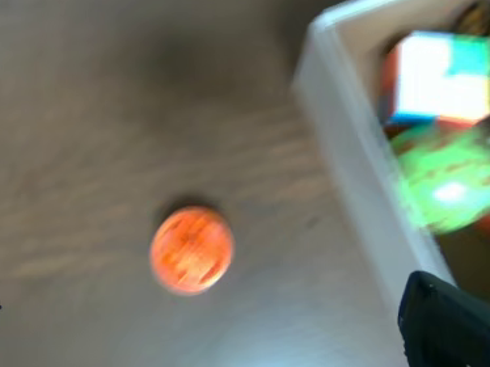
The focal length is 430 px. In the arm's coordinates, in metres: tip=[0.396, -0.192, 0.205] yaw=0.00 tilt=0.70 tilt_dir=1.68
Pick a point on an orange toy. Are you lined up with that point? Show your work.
Orange toy: at (193, 247)
Going straight down, the gripper lands at: (216, 264)
Offset right in the image: about -0.015 m
Offset up in the image: about 0.011 m
Image right, in the arm's axes = (cos(yaw), sin(yaw)) = (cos(0.00), sin(0.00)) = (1.000, 0.000)
Image up, in the arm's axes = (-sin(yaw), cos(yaw)) = (0.000, 1.000)
Move = offset right * image right + offset up * image up = -0.015 * (1.000, 0.000) + 0.011 * (0.000, 1.000) = (-0.015, 0.011) m
Goal = tip + move = (0.396, -0.192) + (-0.015, 0.011) = (0.381, -0.181) m
Length of the move = sqrt((-0.015)^2 + 0.011^2) = 0.019 m
Lined up (within 0.02 m)? 0.019 < 0.02, so yes
